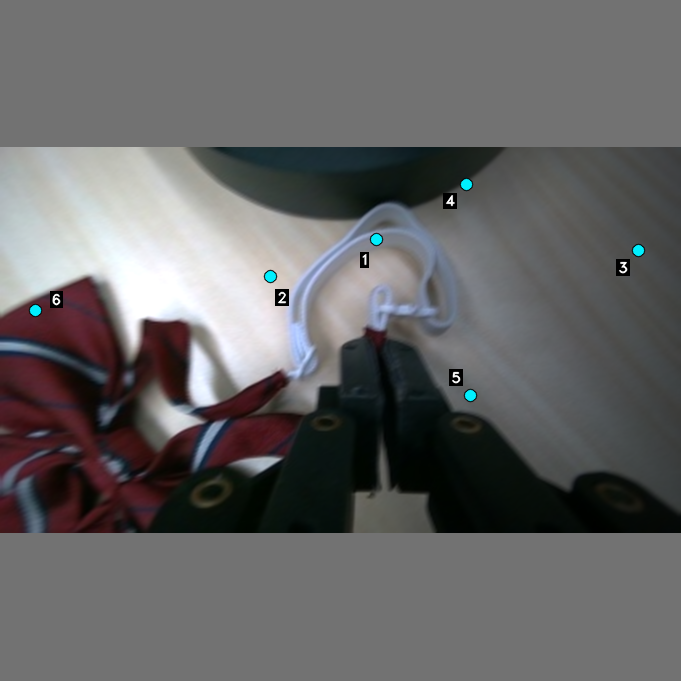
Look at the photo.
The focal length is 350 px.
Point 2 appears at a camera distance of 12.5 centimeters.
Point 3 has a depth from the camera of 11.6 centimeters.
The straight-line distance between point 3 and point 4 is 6.1 centimeters.
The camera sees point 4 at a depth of 12.3 centimeters.
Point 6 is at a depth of 11.8 centimeters.
